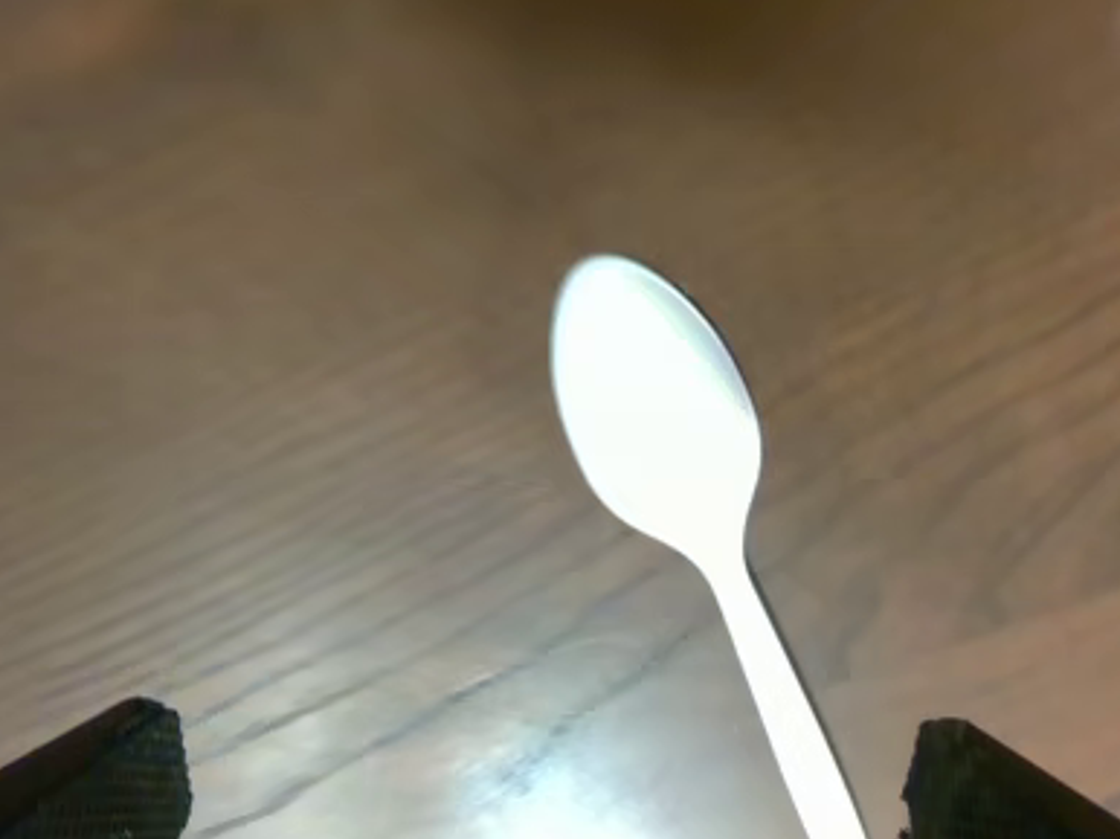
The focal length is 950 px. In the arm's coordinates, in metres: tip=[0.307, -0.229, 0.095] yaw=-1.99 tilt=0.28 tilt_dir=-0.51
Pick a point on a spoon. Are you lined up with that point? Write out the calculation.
Spoon: pixel (654, 402)
Where the gripper would land: (528, 526)
Offset right in the picture ~ 0.025 m
Offset up in the picture ~ 0.027 m
Picture right, in the arm's axes = (cos(yaw), sin(yaw)) = (cos(-1.99), sin(-1.99)) = (-0.407, -0.913)
Picture up, in the arm's axes = (-sin(yaw), cos(yaw)) = (0.913, -0.407)
Move = offset right * picture right + offset up * picture up = 0.025 * (-0.407, -0.913) + 0.027 * (0.913, -0.407) = (0.014, -0.034) m
Target = tip + move = (0.307, -0.229) + (0.014, -0.034) = (0.321, -0.263) m
Length of the move = sqrt(0.014**2 + (-0.034)**2) = 0.037 m
Lined up (within 0.02 m)? 0.037 >= 0.02, so no
